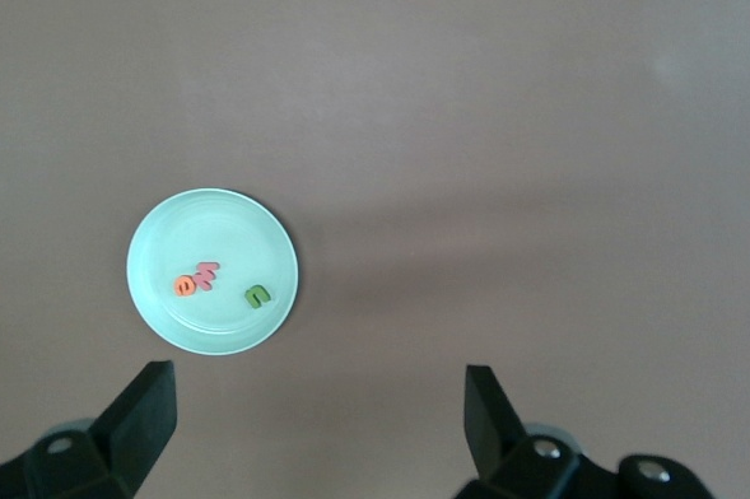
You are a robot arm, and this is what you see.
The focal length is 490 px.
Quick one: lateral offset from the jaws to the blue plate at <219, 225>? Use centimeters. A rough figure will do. 15 centimeters to the left.
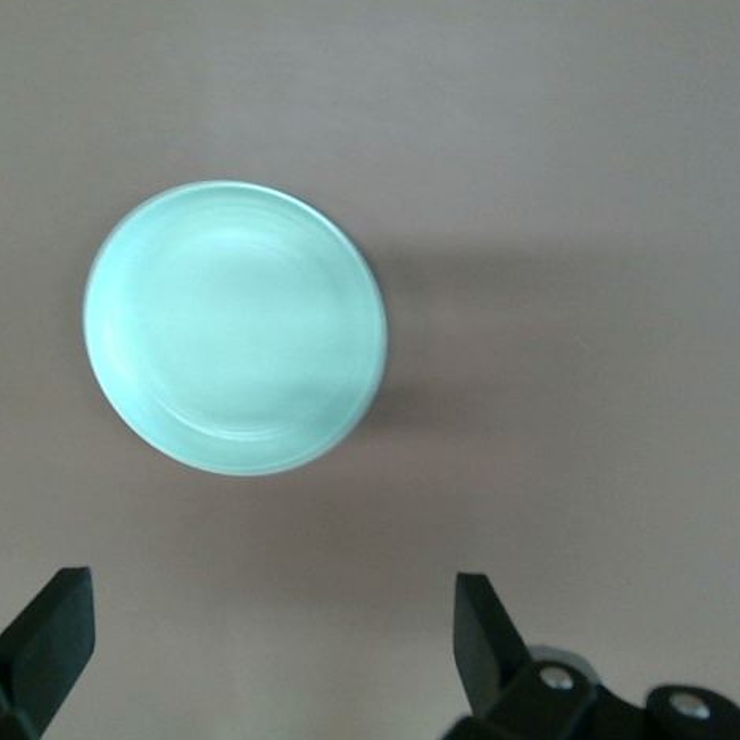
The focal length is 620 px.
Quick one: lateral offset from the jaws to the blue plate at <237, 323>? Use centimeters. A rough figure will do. 4 centimeters to the left.
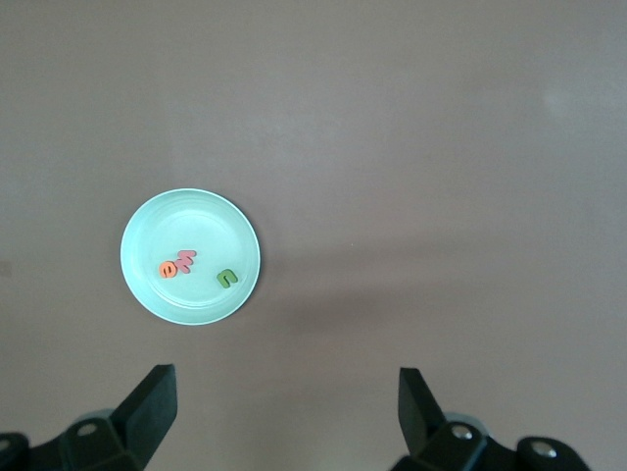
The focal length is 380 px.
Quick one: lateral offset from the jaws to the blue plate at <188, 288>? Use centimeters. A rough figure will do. 17 centimeters to the left.
